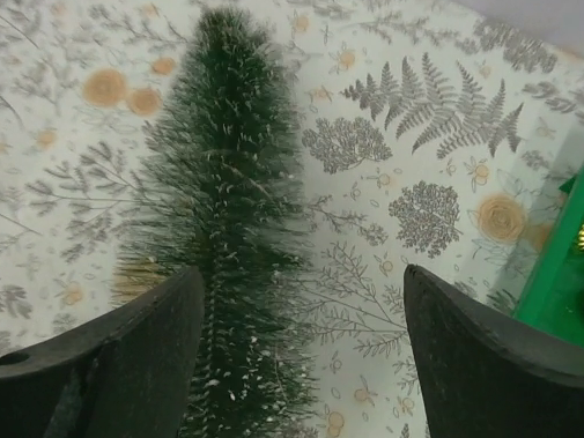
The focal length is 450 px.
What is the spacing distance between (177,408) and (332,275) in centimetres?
23.6

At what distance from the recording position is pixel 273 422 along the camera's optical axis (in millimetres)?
317

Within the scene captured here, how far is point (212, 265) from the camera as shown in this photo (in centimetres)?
35.3

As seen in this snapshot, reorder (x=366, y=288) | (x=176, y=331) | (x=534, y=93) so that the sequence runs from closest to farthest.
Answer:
1. (x=176, y=331)
2. (x=366, y=288)
3. (x=534, y=93)

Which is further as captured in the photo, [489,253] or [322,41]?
[322,41]

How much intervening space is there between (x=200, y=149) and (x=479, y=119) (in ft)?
0.79

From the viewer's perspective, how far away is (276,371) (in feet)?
1.07

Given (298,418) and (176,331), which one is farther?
(298,418)

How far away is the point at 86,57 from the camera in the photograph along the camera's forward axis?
42.2 centimetres

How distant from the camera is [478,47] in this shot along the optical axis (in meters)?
0.41

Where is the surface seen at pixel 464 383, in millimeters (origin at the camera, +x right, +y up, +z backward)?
(36, -34, -92)

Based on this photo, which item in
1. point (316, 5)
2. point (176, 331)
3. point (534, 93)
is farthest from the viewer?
point (316, 5)

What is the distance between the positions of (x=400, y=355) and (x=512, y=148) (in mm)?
198

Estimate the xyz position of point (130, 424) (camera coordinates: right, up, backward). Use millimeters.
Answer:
(-32, -40, -89)

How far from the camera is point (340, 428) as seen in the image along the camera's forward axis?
0.31 meters

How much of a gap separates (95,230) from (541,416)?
0.36m

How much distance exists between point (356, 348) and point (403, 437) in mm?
67

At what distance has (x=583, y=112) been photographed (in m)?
0.38

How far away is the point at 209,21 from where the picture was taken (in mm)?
427

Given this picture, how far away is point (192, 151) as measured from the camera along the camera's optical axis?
385 millimetres

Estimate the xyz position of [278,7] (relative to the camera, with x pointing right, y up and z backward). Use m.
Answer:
(-0.013, 0.202, -0.431)

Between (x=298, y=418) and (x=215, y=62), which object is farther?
(x=215, y=62)

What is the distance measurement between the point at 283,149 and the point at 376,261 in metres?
0.12
